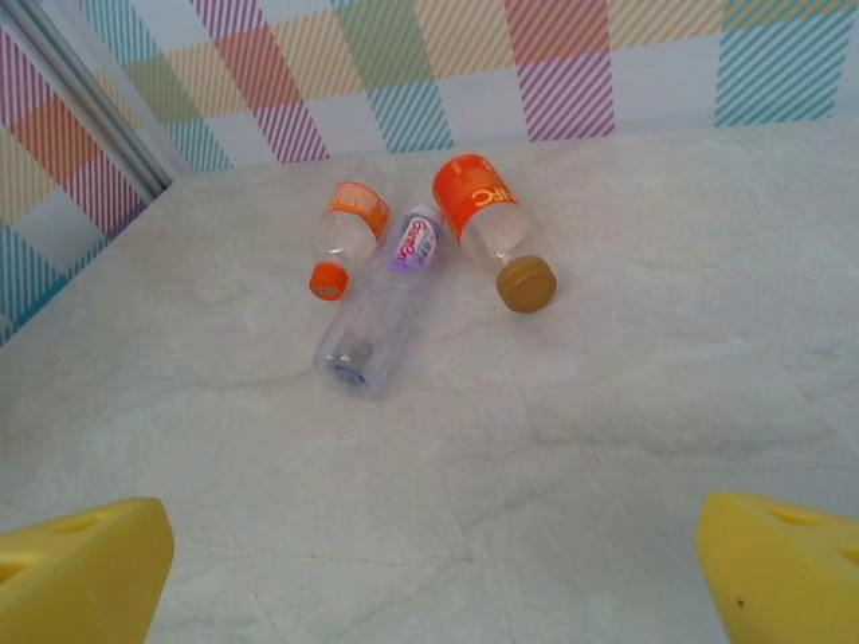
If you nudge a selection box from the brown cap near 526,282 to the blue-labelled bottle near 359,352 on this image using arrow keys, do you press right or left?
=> left
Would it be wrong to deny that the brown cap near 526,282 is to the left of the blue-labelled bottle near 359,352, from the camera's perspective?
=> no
